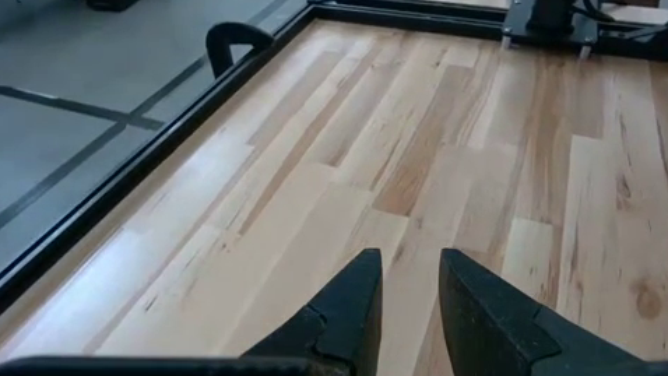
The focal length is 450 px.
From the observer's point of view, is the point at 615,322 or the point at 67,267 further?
the point at 67,267

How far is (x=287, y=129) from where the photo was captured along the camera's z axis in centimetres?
52.8

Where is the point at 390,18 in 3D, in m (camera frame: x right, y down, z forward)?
(0.089, -0.263, 0.701)

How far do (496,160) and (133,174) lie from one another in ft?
1.216

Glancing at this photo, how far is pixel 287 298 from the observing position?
35.9 centimetres

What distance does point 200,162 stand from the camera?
1.626 feet

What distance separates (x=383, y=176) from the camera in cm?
45.3

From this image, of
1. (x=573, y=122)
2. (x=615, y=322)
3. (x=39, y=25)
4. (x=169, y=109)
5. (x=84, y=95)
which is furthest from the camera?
(x=39, y=25)

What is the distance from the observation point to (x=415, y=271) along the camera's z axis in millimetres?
365

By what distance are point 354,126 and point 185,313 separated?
27.0 centimetres

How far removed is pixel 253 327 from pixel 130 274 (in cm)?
12.5

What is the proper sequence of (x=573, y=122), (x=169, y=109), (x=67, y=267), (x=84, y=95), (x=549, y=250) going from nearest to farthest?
(x=549, y=250) < (x=67, y=267) < (x=573, y=122) < (x=169, y=109) < (x=84, y=95)

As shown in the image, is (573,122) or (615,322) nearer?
(615,322)

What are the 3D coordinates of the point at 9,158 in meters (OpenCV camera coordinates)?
(-1.376, -0.124, 2.040)

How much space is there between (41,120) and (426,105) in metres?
2.264

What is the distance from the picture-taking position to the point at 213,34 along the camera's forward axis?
65.2cm

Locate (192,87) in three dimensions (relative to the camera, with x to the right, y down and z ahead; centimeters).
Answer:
(-70.8, -50.6, 235.2)

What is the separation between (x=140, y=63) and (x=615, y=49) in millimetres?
2534

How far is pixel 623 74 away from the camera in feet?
1.818

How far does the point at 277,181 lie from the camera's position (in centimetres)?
46.4

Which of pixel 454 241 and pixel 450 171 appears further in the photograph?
pixel 450 171

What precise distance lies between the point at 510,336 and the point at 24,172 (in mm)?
2286

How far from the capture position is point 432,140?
490mm
